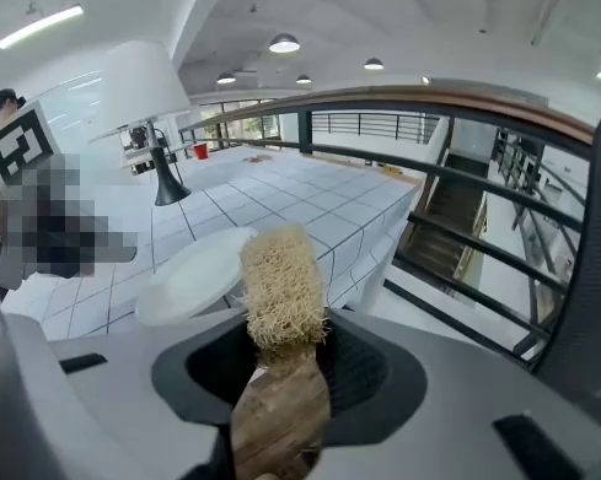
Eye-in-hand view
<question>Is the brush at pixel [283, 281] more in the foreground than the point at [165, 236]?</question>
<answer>Yep</answer>
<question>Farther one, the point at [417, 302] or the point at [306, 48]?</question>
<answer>The point at [306, 48]</answer>
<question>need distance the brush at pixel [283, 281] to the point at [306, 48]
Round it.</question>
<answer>About 685cm</answer>
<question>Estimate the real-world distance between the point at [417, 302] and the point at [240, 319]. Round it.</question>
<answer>About 85cm</answer>
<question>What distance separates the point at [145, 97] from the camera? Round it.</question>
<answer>About 21cm</answer>
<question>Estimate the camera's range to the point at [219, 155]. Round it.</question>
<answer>About 82cm</answer>
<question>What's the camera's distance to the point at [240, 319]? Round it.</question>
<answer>About 9cm</answer>
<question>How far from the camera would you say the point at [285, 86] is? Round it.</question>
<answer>About 506cm</answer>
